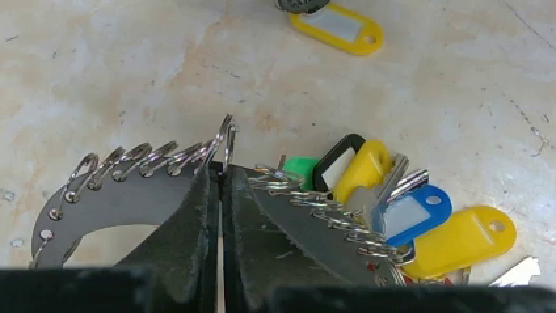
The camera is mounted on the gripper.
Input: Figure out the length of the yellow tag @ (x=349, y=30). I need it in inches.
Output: 1.5 in
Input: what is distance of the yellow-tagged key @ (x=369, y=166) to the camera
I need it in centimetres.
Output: 20.9 cm
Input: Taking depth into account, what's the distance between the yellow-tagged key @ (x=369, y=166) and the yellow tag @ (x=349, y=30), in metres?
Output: 0.078 m
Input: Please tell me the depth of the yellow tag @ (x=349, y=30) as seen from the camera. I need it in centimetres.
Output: 25.4 cm
